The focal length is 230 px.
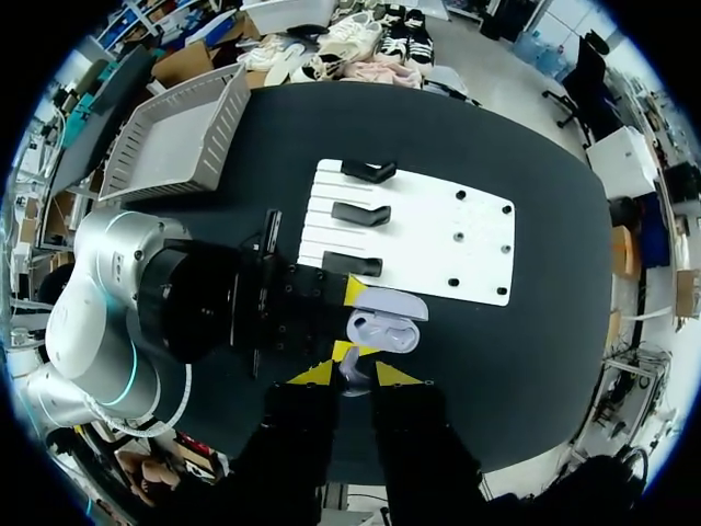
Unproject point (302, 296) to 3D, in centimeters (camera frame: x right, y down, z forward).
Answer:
(-3.6, 1.5, 15.6)

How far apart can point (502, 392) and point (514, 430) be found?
0.12 meters

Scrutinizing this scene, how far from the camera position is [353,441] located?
0.29 meters

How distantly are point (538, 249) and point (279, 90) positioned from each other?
529mm

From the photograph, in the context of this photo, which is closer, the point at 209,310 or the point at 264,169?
the point at 209,310

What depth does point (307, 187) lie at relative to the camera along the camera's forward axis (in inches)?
11.74

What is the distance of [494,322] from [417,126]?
32.0 cm

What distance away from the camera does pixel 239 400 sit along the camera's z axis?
0.954 feet

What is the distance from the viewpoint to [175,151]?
12.18 inches

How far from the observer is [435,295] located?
285mm

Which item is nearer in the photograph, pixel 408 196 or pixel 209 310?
pixel 209 310

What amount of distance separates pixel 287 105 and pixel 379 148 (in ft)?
0.61

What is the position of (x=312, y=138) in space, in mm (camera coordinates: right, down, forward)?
(-64, -206, 301)

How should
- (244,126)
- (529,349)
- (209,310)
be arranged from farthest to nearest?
(244,126)
(529,349)
(209,310)

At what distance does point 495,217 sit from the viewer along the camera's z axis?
0.28 meters

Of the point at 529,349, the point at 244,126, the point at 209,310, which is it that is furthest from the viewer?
the point at 244,126

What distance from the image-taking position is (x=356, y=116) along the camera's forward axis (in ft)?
0.99

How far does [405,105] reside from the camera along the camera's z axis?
0.30 metres

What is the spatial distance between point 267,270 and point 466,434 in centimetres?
38.8

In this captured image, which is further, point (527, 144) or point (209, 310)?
point (527, 144)

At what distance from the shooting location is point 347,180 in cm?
28.9

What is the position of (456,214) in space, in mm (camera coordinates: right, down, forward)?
(137, -83, 286)

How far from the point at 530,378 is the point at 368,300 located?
36.7 centimetres
